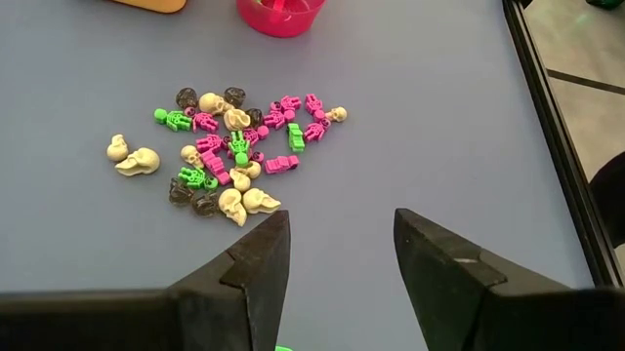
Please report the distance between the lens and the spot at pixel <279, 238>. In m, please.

approximately 0.084 m

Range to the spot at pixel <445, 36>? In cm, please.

approximately 47.7 cm

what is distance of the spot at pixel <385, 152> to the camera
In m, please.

approximately 0.356 m

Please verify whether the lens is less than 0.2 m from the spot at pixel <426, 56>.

no

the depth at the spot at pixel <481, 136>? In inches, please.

approximately 15.9 in

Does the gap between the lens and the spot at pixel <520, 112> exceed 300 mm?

yes

